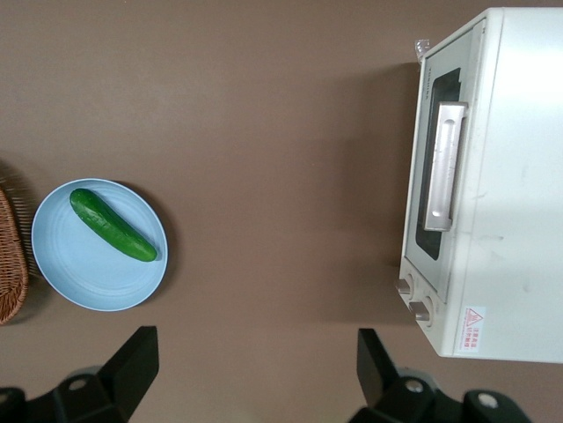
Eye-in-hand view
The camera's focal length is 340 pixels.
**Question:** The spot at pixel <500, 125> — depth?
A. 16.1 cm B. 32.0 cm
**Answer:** B.

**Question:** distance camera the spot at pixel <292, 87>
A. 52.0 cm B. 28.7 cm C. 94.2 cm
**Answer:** A.

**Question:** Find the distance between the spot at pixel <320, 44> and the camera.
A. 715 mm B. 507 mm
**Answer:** B.

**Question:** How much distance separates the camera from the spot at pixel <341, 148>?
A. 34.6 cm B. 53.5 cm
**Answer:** B.

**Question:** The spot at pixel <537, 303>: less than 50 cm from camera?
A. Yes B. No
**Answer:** A.

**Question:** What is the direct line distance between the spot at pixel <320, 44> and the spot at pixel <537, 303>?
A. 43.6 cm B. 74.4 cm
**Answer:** A.

